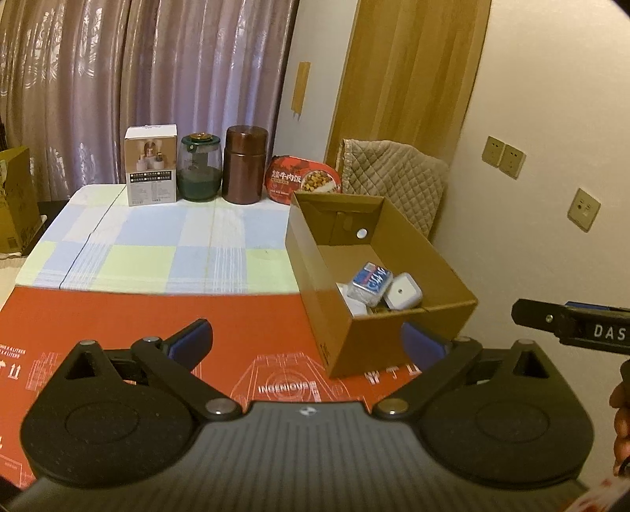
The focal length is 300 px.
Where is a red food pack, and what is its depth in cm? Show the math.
Location: (287, 175)
Endpoints: (265, 180), (340, 180)
Span in the image = 340 - 265 = 75 px
True span ~ 20.4 cm
Depth = focal length * true span / span in the image = 300 * 20.4 / 75 = 81.6 cm
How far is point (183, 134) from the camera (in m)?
1.41
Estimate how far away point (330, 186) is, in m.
0.77
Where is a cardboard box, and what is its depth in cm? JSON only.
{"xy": [149, 146], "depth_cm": 59.5}
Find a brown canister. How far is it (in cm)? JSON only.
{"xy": [246, 143], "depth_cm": 68.2}
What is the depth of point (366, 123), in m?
0.83
